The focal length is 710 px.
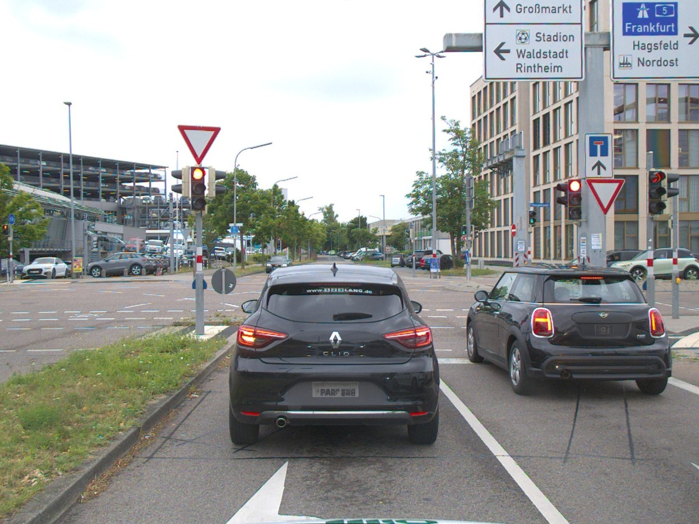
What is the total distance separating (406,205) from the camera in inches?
2377

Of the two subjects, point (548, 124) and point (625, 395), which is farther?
point (548, 124)

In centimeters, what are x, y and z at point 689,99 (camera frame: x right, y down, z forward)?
(2762, -1256, 5743)

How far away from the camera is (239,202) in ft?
179

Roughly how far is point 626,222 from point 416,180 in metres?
17.4

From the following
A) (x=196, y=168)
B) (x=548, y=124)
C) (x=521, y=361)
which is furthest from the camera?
(x=548, y=124)

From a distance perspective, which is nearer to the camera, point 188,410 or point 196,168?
point 188,410

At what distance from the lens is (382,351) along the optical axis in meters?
5.38

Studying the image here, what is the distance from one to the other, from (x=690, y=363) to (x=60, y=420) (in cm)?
857

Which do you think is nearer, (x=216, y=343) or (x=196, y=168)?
(x=216, y=343)

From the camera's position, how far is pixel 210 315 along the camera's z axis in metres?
18.9

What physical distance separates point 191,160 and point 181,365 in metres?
7.61

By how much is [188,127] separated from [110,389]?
726cm

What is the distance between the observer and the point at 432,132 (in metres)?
46.3

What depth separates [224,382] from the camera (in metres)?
8.58

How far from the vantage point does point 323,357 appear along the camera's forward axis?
5.11 m

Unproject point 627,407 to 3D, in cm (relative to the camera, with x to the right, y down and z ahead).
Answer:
(285, 142, 726)

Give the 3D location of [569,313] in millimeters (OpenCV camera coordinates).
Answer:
(2388, 534, 7680)

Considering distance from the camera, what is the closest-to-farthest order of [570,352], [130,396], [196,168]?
[130,396], [570,352], [196,168]

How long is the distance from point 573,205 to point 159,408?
10.7 m

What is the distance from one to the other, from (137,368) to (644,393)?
590cm

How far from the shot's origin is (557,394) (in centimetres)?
796

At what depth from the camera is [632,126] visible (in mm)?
56766
